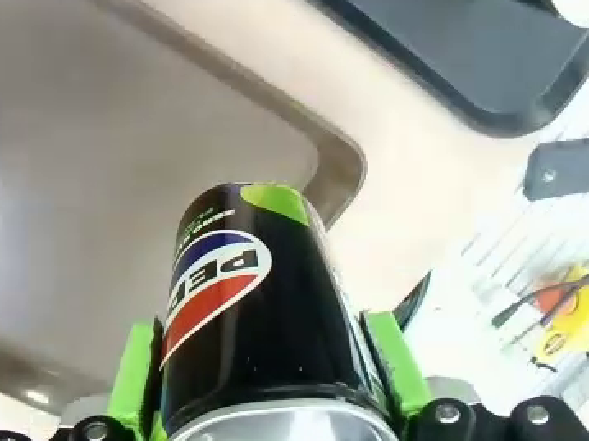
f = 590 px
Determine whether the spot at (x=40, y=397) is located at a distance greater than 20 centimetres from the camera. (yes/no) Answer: yes
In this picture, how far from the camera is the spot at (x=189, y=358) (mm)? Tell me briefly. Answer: In camera coordinates, the spot at (x=189, y=358) has a depth of 113 millimetres.
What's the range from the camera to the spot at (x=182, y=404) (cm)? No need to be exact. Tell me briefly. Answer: Relative to the camera, the spot at (x=182, y=404) sits at a depth of 10 centimetres.
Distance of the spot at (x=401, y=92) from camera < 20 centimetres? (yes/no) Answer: no
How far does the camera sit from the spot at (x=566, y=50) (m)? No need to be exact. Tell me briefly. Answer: The spot at (x=566, y=50) appears at a camera distance of 0.37 metres.
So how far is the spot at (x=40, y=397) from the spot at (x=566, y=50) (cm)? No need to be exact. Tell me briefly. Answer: The straight-line distance between the spot at (x=40, y=397) and the spot at (x=566, y=50) is 45 centimetres.
